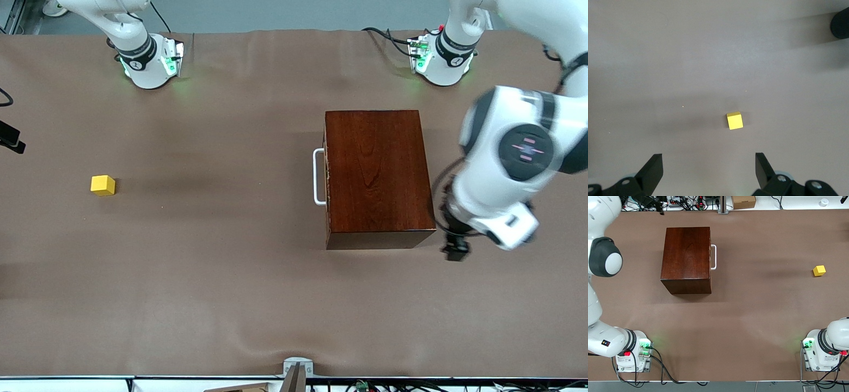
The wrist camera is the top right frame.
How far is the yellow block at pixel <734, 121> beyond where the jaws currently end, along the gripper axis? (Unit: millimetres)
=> 396 millimetres
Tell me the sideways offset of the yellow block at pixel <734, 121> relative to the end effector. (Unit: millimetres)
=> right 70 millimetres
